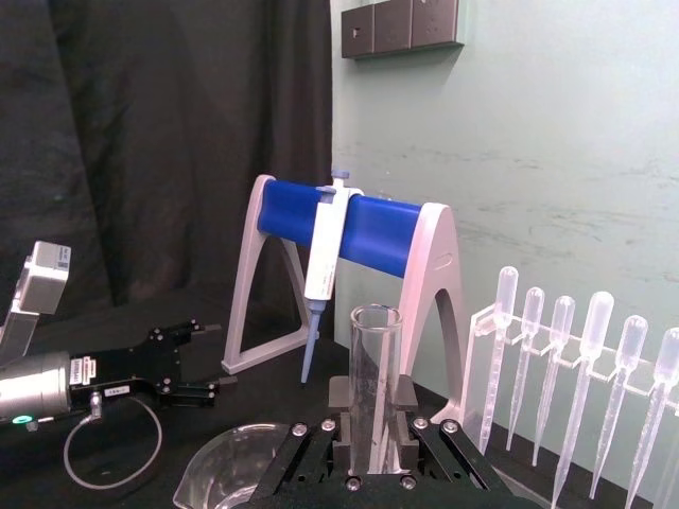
(1) The spot at pixel (184, 491) nearer to the lens than the spot at pixel (218, 45)?
Solution: Yes.
(2) The spot at pixel (19, 136) nearer to the lens than the spot at pixel (395, 101)?
Solution: Yes.
(3) How far away does the spot at pixel (312, 28) sit from the point where this was shot? Tell me briefly.
Solution: Relative to the camera, the spot at pixel (312, 28) sits at a depth of 0.850 m.
(4) Say how far the spot at pixel (184, 491) is from the spot at pixel (218, 45). Tell me briefly.
Solution: The spot at pixel (184, 491) and the spot at pixel (218, 45) are 0.764 m apart.
(5) Where along the depth axis is the spot at pixel (184, 197), counting from the camera? Tell me briefly.
Solution: The distance from the camera to the spot at pixel (184, 197) is 0.837 m.
